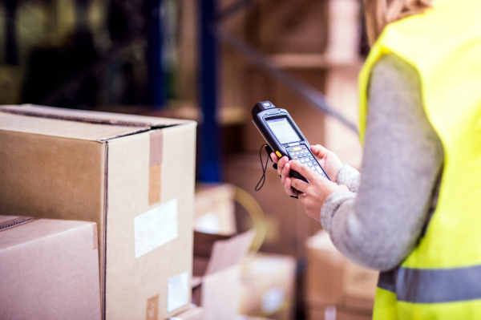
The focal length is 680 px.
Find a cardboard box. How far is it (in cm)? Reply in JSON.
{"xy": [337, 277], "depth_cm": 239.2}
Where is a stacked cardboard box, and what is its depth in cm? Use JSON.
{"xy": [215, 208], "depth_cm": 261.2}
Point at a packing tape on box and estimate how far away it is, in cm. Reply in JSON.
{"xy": [155, 166], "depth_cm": 152.2}
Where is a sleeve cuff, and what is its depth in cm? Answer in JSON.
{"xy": [333, 208], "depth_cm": 130.1}
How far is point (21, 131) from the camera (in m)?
1.461
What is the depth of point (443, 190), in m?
1.231
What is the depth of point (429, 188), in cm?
122.4
